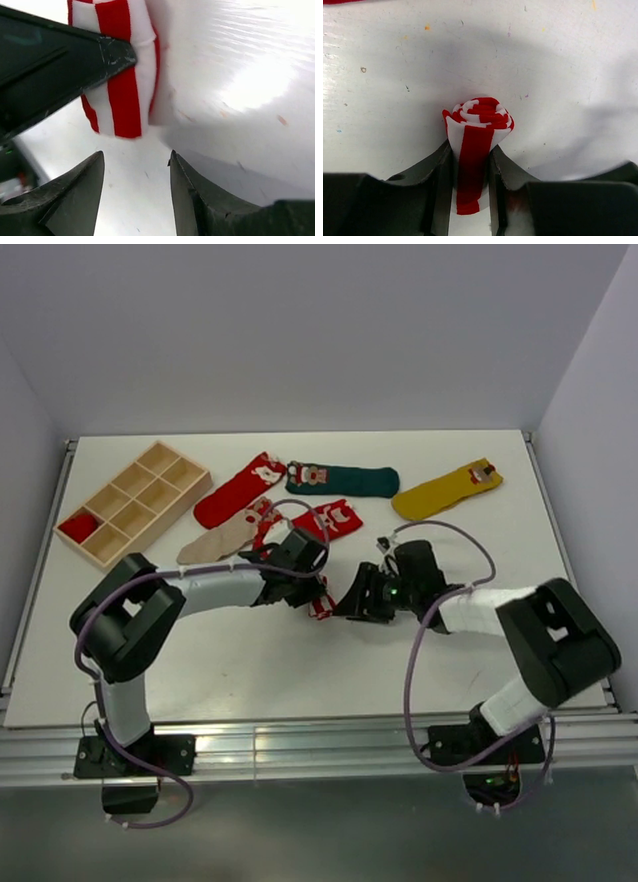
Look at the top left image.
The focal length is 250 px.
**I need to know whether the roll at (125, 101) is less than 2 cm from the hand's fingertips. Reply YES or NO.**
NO.

